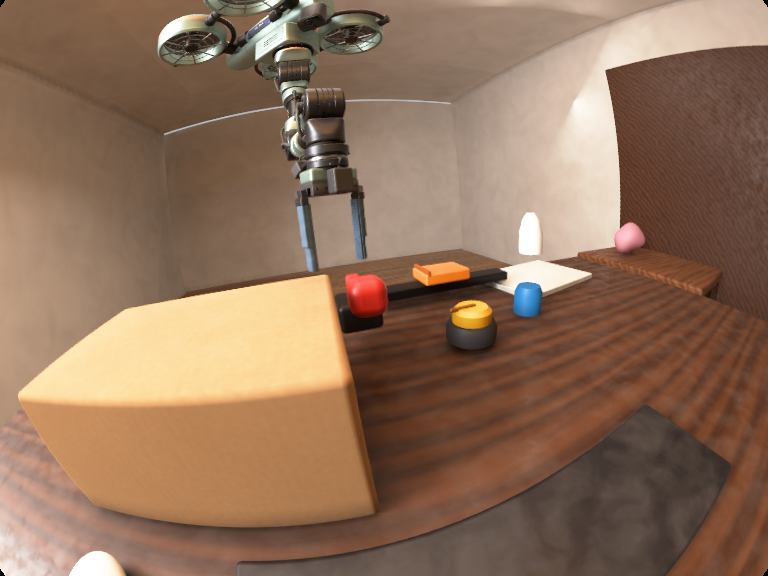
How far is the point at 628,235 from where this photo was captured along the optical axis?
1.333 m

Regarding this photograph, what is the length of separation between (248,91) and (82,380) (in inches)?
166.96

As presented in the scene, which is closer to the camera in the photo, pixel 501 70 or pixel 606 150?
pixel 606 150

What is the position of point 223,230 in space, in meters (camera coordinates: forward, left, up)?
(4.207, 2.677, 0.959)

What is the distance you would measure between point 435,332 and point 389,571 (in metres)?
0.479

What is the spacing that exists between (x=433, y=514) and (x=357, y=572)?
0.318 ft

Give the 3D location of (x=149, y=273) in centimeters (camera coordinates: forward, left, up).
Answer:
(304.6, 325.2, 20.1)

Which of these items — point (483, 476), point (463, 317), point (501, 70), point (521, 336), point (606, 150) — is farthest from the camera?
point (501, 70)

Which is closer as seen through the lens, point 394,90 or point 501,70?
point 501,70

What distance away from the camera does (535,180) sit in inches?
121.61

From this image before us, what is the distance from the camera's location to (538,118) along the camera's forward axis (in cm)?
270.5

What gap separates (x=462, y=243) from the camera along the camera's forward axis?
528.0 centimetres

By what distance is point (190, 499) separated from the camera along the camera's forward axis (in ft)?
0.555

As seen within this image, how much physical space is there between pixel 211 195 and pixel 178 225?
802mm

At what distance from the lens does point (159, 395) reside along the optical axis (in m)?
0.145

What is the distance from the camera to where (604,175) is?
2.087m

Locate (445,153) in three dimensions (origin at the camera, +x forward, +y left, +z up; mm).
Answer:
(4812, -1134, 2480)

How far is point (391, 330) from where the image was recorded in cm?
62.9

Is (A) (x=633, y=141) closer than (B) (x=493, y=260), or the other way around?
(A) (x=633, y=141)

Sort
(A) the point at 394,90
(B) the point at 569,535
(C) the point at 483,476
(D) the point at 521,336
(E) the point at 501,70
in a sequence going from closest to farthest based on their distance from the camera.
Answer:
(B) the point at 569,535, (C) the point at 483,476, (D) the point at 521,336, (E) the point at 501,70, (A) the point at 394,90

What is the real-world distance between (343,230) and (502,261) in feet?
8.662

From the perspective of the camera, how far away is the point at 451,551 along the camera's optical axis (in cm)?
16.2

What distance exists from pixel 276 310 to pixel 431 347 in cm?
33.7
